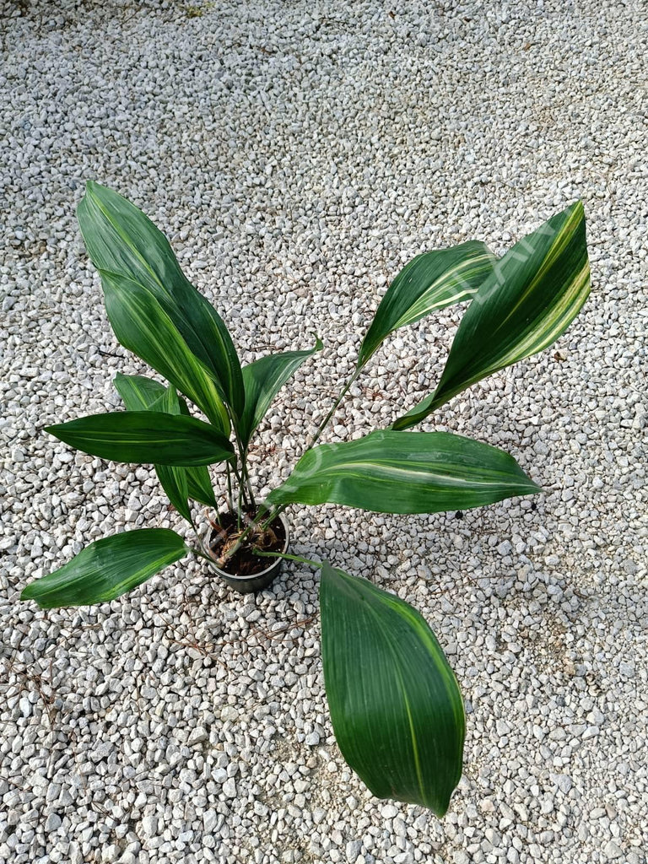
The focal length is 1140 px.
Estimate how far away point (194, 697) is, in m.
1.73
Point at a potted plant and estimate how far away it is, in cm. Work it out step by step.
Location: (359, 472)
Edge pixels: (91, 182), (436, 813)
Size in the image = √((436 - 91)² + (813 - 182)²) = 719 px
Physical size ≈ 91.7 cm
Distance from the camera = focal length · physical size / size in the image = 1140 · 91.7 / 719 = 145.4 cm
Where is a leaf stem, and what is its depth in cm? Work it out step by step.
Location: (333, 408)
Edge pixels: (302, 455), (360, 366)
Size in the image = √((360 - 302)² + (455 - 366)²) = 106 px
Physical size ≈ 15.6 cm
Distance from the camera = focal length · physical size / size in the image = 1140 · 15.6 / 106 = 167.8 cm
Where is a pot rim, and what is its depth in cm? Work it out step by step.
Location: (267, 568)
Edge pixels: (231, 579), (289, 535)
Size in the image = √((289 - 231)² + (579 - 535)²) = 73 px
Physical size ≈ 11.1 cm
Distance from the camera = focal length · physical size / size in the image = 1140 · 11.1 / 73 = 173.3 cm
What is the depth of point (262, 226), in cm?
234.3
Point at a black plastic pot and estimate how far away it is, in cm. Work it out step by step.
Location: (256, 577)
Edge pixels: (234, 589), (289, 540)
Size in the image = √((289 - 234)² + (589 - 540)²) = 74 px
Physical size ≈ 11.5 cm
Distance from the camera = focal length · physical size / size in the image = 1140 · 11.5 / 74 = 177.2 cm
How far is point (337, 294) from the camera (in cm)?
223.1
